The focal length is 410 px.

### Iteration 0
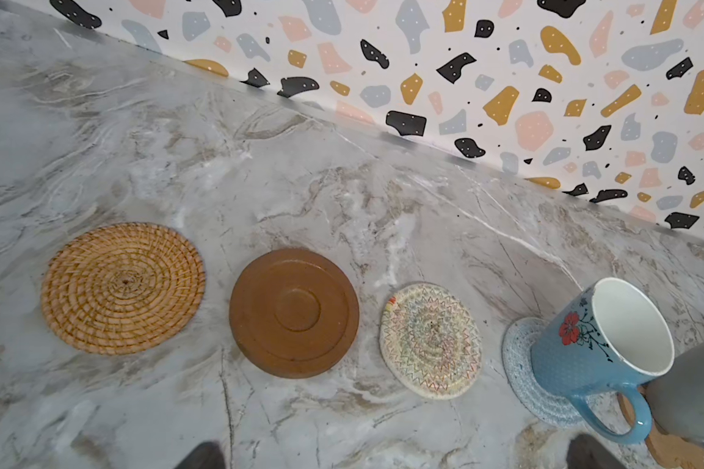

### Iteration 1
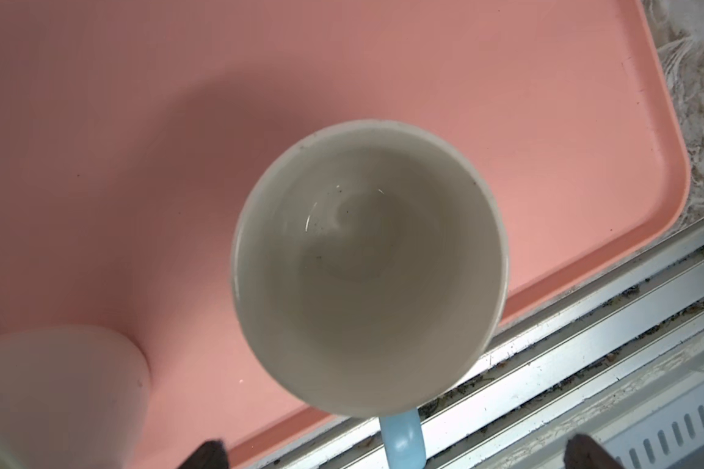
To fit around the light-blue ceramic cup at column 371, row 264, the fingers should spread 8.2 centimeters.
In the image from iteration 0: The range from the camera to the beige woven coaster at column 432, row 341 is 38.8 centimeters.
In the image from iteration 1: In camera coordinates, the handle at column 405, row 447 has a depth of 13.9 centimeters.
